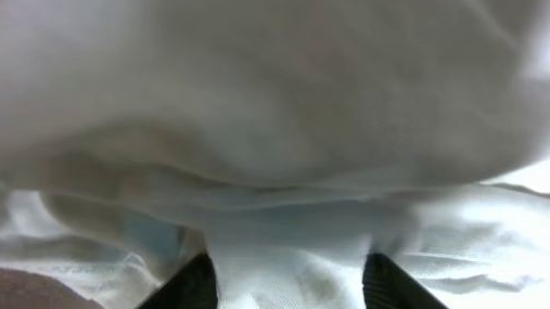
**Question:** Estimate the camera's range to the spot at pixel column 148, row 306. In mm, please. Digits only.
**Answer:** 66

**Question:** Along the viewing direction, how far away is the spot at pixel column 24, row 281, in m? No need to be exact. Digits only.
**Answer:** 0.10

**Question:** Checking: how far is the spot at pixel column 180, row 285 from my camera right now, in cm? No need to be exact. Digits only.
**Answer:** 7

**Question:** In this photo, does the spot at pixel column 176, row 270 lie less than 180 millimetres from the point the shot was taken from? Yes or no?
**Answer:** yes

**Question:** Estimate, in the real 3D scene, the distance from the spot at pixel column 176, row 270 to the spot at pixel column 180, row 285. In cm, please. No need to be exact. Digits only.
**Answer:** 2

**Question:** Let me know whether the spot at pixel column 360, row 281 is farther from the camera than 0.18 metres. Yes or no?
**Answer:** no

